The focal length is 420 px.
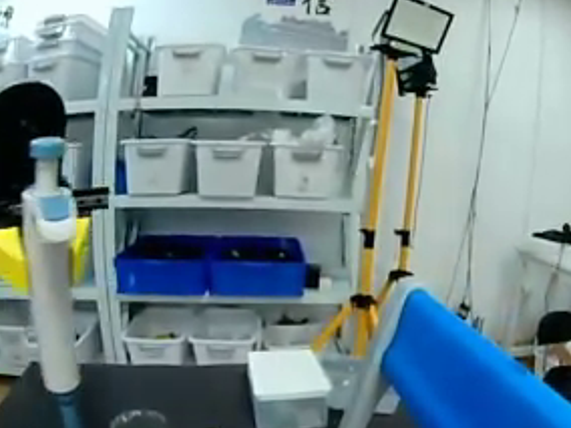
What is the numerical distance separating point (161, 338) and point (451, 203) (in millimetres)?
1801

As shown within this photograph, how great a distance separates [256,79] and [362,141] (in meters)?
0.65

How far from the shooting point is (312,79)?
5.895 feet

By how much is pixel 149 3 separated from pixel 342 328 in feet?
6.98

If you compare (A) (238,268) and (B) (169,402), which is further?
(A) (238,268)

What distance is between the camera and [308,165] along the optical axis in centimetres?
175.2

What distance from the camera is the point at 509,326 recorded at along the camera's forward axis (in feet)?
7.89

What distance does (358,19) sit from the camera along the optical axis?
227.3 cm

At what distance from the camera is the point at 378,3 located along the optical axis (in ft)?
7.45

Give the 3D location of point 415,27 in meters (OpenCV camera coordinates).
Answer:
(0.476, -0.774, 1.546)

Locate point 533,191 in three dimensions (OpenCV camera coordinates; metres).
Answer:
(1.629, -0.202, 2.490)

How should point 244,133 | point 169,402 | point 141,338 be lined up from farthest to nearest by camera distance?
point 244,133 > point 141,338 > point 169,402

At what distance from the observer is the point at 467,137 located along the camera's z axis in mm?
2392

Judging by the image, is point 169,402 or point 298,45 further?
point 298,45

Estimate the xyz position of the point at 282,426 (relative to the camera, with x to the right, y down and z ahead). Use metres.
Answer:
(-0.013, 0.283, 0.521)

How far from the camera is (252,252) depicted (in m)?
2.16

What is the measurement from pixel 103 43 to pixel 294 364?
1971mm

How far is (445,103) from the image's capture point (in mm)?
2363

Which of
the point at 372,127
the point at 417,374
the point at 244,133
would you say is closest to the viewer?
the point at 417,374

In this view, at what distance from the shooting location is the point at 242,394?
62.2cm

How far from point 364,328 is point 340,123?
106.5 cm

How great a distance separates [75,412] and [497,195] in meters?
2.59

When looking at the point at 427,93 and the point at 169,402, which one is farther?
the point at 427,93
